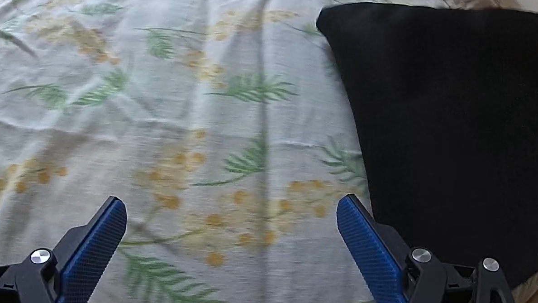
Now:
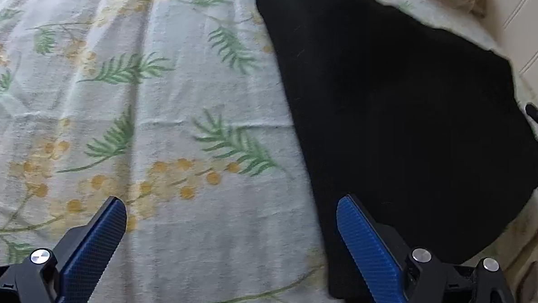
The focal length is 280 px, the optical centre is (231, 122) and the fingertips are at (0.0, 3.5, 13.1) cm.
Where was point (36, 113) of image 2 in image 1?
[163, 120]
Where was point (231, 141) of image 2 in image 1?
[352, 167]
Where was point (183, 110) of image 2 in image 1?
[311, 135]
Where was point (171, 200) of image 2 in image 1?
[307, 217]
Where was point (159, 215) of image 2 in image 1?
[297, 231]
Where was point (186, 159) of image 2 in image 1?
[318, 181]
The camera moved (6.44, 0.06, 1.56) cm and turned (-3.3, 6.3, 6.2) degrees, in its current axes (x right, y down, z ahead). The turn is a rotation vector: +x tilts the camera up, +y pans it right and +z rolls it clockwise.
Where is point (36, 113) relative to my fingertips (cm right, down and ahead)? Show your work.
In image 1: (163, 120)
Lens distortion: too large to triangulate
Depth ≈ 14.8 cm
Right of the camera ≈ -12.5 cm
Down from the camera ≈ -0.6 cm
From the fingertips = (right, down, depth) - fingertips = (-12.5, -0.6, 14.8) - (0.0, 3.5, 13.1) = (-12.5, -4.1, 1.7) cm
Between the fingers? no
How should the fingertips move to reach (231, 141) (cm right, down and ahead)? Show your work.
In image 1: (352, 167)
Lens distortion: too large to triangulate
Depth ≈ 17.1 cm
Right of the camera = (x - centre x) · depth / focal length = (231 - 231) · 17.1 / 280 = 0.0 cm
Down from the camera = (y - centre y) · depth / focal length = (141 - 122) · 17.1 / 280 = 1.2 cm
From the fingertips = (right, down, depth) - fingertips = (0.0, 1.2, 17.1) - (0.0, 3.5, 13.1) = (0.0, -2.3, 4.0) cm
Between the fingers? no
